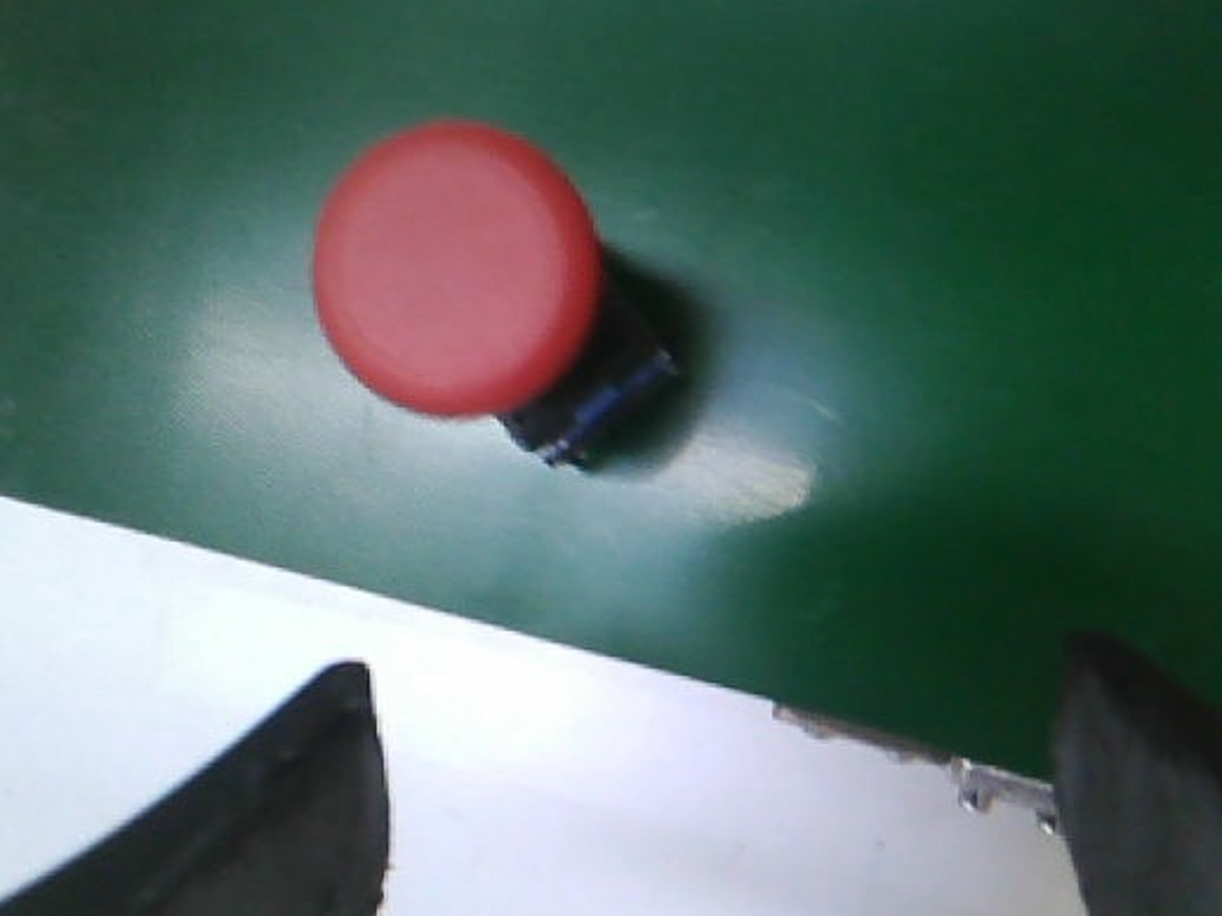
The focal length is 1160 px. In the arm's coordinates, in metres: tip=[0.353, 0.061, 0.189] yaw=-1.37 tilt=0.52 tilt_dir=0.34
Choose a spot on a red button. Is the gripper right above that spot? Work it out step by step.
Red button: pixel (457, 255)
Going straight down, the gripper lands at: (776, 678)
Offset right in the image ≈ -0.036 m
Offset up in the image ≈ 0.058 m
Image right, in the arm's axes = (cos(yaw), sin(yaw)) = (cos(-1.37), sin(-1.37)) = (0.199, -0.980)
Image up, in the arm's axes = (-sin(yaw), cos(yaw)) = (0.980, 0.199)
Move = offset right × image right + offset up × image up = -0.036 × (0.199, -0.980) + 0.058 × (0.980, 0.199) = (0.050, 0.047) m
Goal = tip + move = (0.353, 0.061) + (0.050, 0.047) = (0.403, 0.108) m
Distance to move = √(0.050² + 0.047²) = 0.069 m
Lined up (within 0.02 m)? 0.069 ≥ 0.02, so no
